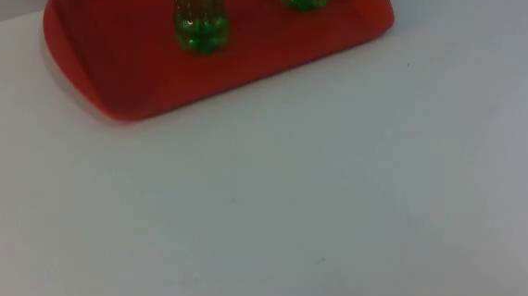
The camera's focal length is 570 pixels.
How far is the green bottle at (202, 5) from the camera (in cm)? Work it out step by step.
Physical span ≈ 5.2 cm
Edge pixels: (174, 8), (223, 4)
Span in pixels = sqrt((223 - 174)^2 + (8 - 4)^2) = 49 px
Distance = focal length * physical span / span in pixels = 570 * 5.2 / 49 = 60.5 cm
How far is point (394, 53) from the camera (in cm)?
63.1
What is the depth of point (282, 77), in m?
0.611
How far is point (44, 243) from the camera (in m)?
0.482
